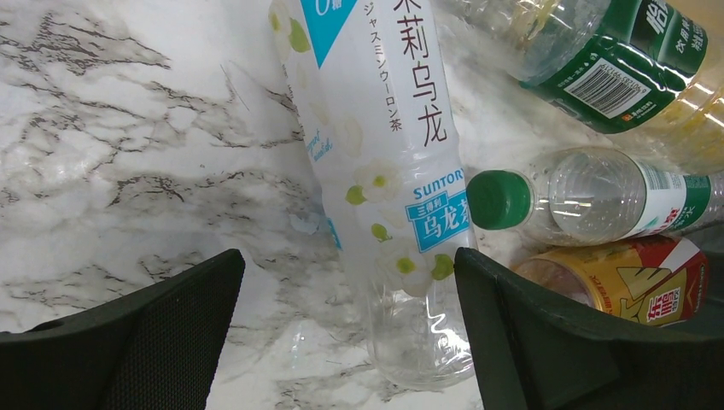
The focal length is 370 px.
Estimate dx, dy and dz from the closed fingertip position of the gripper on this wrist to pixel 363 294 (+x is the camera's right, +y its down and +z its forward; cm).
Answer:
(0.6, 1.8, 1.1)

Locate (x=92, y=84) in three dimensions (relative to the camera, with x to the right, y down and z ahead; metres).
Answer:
(-0.102, -0.046, 0.136)

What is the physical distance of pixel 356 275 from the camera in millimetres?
158

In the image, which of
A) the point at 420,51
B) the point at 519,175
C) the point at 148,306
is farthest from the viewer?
the point at 519,175

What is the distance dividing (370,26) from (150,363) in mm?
111

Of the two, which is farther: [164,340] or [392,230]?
[392,230]

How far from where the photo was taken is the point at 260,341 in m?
0.180

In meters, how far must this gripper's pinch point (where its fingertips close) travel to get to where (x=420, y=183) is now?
0.042

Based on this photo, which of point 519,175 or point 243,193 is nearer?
point 243,193

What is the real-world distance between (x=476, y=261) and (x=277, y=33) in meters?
0.108

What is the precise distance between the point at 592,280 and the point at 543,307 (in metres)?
0.160

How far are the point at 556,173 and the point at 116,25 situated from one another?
23.2 cm

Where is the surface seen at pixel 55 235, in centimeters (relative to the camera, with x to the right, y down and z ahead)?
(-11.6, 1.0, 13.6)

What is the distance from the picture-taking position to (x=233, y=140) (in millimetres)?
162

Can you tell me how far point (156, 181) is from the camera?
0.150 meters

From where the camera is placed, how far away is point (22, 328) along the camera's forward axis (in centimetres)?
13.6

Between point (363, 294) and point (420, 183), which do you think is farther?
point (363, 294)

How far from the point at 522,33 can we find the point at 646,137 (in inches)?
3.50

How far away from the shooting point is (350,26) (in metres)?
0.117

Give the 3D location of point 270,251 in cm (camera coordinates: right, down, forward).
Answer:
(-4.6, 2.0, 17.7)

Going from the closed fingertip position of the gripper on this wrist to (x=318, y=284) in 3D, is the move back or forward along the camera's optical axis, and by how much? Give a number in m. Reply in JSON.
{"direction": "forward", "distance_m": 0.042}

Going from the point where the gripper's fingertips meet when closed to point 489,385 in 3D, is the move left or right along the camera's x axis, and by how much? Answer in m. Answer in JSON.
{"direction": "right", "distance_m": 0.045}

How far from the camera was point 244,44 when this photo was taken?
0.160m

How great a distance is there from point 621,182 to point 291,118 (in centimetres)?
19.4

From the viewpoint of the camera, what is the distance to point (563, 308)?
0.085 metres

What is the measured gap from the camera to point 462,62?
0.217 meters

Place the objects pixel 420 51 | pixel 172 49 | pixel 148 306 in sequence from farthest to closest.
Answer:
pixel 172 49 → pixel 420 51 → pixel 148 306
